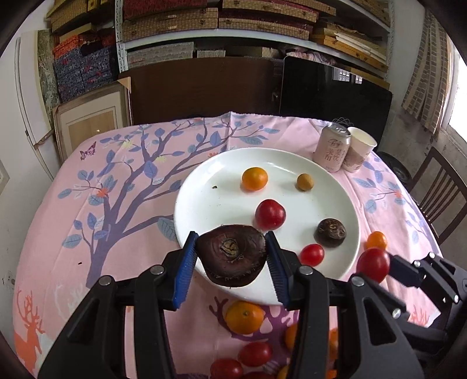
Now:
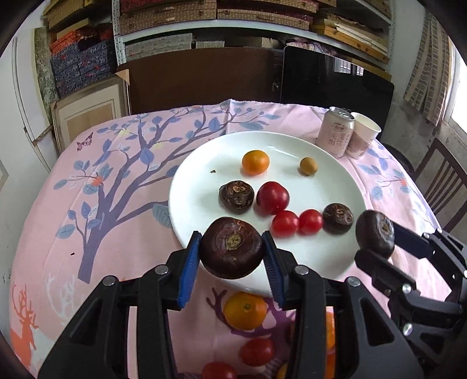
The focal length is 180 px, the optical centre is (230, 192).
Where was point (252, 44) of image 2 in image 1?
[252, 54]
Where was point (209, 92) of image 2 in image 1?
[209, 102]
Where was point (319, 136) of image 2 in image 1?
[317, 151]
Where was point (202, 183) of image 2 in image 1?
[204, 198]
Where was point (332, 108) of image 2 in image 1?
[329, 124]
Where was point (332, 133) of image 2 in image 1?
[329, 149]
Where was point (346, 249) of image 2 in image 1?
[338, 263]
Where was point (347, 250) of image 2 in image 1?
[339, 263]
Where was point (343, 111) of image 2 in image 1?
[340, 127]
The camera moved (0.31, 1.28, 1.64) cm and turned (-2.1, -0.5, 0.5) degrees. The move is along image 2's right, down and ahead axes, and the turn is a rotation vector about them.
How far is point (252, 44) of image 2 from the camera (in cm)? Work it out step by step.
Same point in image 1: (252, 54)
Lens distortion: too large to triangulate
Depth by eye ~ 78.4 cm
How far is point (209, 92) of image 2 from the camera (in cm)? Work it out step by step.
Same point in image 1: (209, 102)
Lens distortion: too large to triangulate
Depth by eye ~ 89.3 cm
